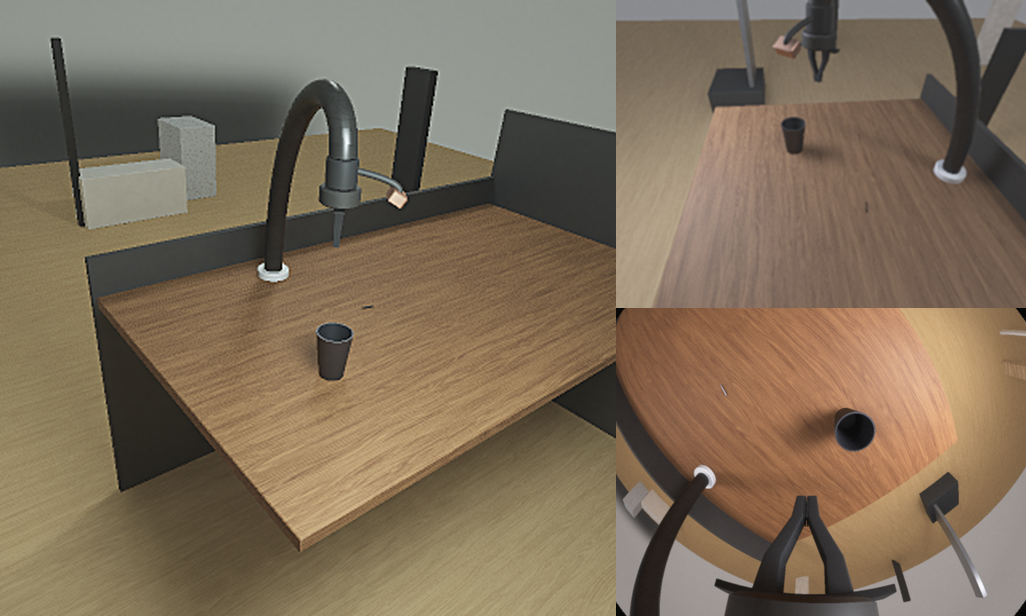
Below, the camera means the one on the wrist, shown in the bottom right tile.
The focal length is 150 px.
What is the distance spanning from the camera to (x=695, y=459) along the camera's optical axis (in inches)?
16.12

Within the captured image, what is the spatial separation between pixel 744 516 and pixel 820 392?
534 mm

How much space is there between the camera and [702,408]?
32.9cm

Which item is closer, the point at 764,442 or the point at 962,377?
the point at 764,442

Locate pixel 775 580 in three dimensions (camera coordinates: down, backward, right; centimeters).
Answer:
(6.8, -6.8, -2.6)

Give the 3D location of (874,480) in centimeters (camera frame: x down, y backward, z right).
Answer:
(5.8, -46.5, 16.8)

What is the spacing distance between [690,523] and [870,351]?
2959 millimetres

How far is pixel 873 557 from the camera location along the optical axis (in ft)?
7.274

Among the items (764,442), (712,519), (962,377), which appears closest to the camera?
(764,442)

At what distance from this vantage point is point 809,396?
0.337 metres

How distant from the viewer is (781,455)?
1.356 feet

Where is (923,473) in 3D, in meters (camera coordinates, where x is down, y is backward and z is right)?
(0.117, -1.334, 1.052)

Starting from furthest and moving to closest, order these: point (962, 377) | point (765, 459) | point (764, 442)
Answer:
point (962, 377), point (765, 459), point (764, 442)

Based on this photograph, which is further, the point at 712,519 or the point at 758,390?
the point at 712,519

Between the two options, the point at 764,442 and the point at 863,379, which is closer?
the point at 863,379

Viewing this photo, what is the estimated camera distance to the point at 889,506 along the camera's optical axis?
1.542 meters

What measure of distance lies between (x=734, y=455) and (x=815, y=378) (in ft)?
1.025

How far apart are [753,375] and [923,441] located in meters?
0.506

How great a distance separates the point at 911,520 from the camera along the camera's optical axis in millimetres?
1720

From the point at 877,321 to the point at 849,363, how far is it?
14.1 cm

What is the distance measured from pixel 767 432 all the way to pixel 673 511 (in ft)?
1.096

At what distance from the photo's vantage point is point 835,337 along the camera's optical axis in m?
0.267

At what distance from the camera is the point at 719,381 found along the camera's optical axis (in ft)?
0.983
